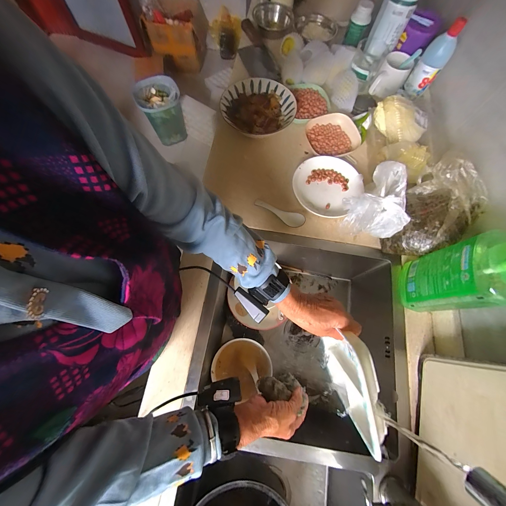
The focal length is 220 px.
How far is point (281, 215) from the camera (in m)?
0.54
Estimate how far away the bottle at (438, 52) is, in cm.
58.1
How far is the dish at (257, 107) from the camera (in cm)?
62.3
